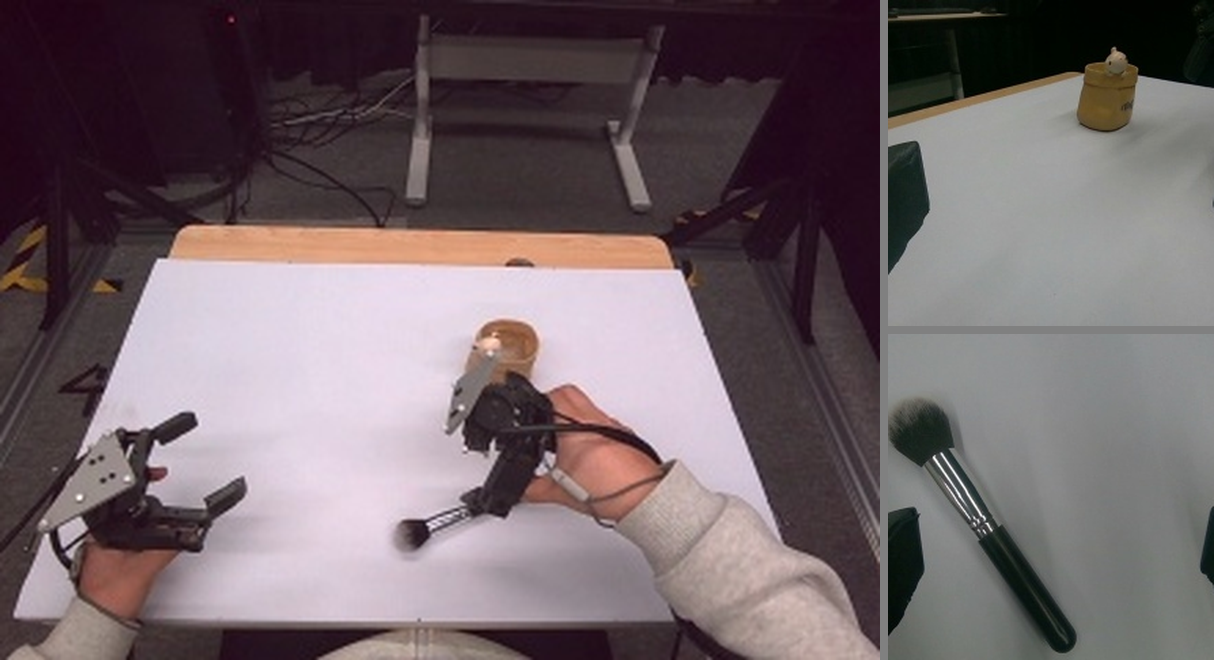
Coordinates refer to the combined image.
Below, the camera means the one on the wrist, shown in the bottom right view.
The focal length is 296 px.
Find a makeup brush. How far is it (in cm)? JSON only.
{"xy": [972, 505], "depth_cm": 16.4}
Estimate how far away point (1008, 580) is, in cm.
16.4
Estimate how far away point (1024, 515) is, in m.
0.18
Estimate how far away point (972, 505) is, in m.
0.16
